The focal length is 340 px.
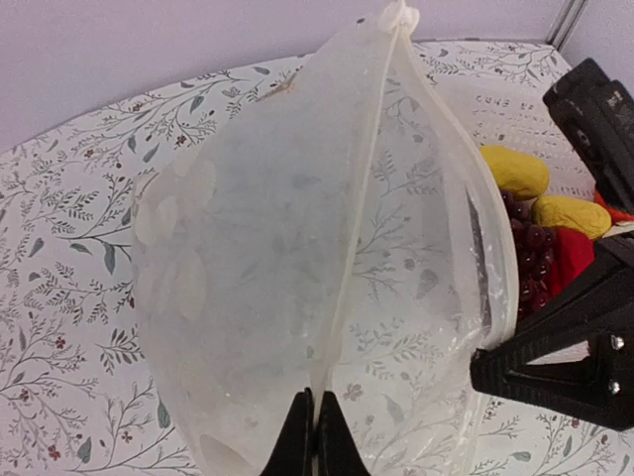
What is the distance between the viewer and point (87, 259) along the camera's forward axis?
320 mm

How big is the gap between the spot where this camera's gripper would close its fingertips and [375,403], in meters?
0.203

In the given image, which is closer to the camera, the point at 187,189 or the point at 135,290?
the point at 135,290

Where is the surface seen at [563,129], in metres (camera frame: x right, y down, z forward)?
(0.101, -0.042, 0.107)

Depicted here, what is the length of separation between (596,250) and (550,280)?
0.149 m

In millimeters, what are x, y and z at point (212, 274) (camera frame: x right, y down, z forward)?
(-98, 39, 314)

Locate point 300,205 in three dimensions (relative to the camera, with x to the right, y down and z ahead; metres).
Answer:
(-0.014, -0.028, 0.337)

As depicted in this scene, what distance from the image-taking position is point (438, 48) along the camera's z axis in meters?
0.442

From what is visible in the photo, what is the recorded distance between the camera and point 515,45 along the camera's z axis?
1.500ft

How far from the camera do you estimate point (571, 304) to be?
0.106 m

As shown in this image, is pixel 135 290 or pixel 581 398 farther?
pixel 135 290

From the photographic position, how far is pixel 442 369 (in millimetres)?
273

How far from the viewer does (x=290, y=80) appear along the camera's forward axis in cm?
40.7

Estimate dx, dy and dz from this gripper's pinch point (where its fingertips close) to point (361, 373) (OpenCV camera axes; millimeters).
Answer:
(41, 70, 183)

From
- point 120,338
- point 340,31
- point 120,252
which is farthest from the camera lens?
point 340,31

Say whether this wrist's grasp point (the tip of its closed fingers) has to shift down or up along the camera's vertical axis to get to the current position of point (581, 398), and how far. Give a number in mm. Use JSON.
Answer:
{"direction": "down", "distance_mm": 17}

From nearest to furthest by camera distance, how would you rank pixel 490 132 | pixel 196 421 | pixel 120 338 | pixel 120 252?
pixel 196 421 < pixel 120 338 < pixel 120 252 < pixel 490 132

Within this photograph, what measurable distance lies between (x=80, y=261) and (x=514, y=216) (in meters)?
0.446

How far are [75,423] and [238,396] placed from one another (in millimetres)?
187

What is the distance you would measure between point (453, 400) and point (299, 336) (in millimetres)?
153

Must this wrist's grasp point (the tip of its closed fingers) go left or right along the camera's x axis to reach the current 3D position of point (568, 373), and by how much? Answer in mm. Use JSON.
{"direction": "right", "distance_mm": 115}

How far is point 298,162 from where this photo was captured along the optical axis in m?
0.356

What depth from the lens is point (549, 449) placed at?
23.1 centimetres

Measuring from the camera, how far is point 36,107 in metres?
0.363

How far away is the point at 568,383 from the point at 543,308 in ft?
0.125

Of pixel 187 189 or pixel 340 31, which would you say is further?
pixel 340 31

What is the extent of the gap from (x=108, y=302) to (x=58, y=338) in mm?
81
